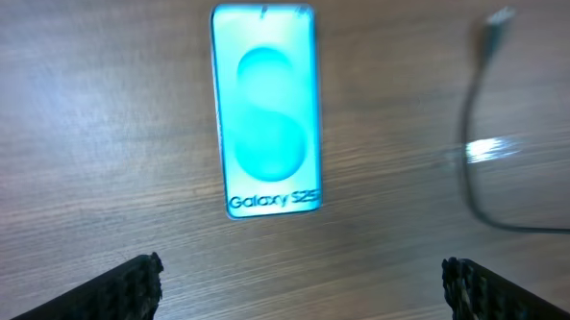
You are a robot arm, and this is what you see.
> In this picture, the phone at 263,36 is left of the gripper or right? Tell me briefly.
Relative to the end effector, the phone at 263,36 falls on the left.
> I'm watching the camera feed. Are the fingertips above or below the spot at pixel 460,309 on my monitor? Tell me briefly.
The fingertips appear above the spot at pixel 460,309 in the frame.
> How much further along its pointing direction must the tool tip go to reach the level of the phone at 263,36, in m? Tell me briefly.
The axial distance from the jaws to the phone at 263,36 is 0.16 m.
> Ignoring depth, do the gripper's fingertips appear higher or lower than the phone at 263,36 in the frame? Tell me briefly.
In the frame, the gripper's fingertips appear lower than the phone at 263,36.
